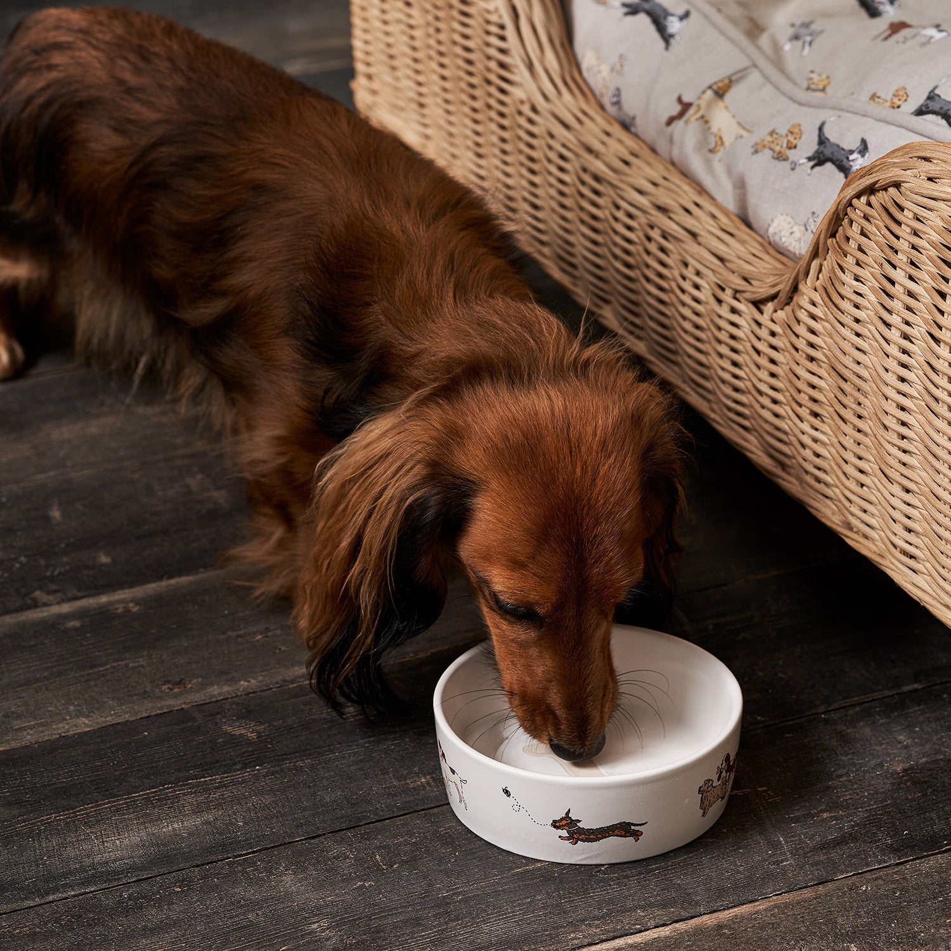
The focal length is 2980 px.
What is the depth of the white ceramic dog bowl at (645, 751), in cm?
146.1
